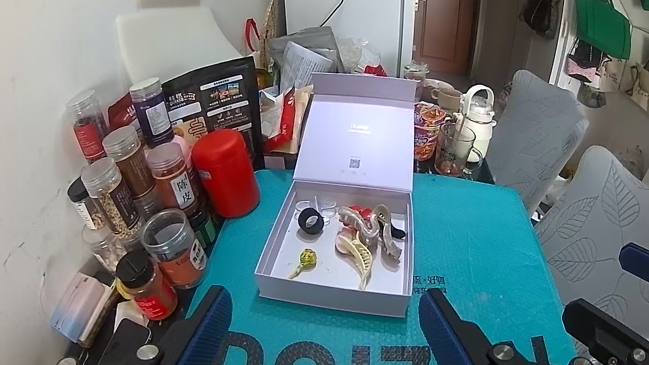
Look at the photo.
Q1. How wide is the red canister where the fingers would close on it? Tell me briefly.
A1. In reality, the red canister is 0.097 m wide.

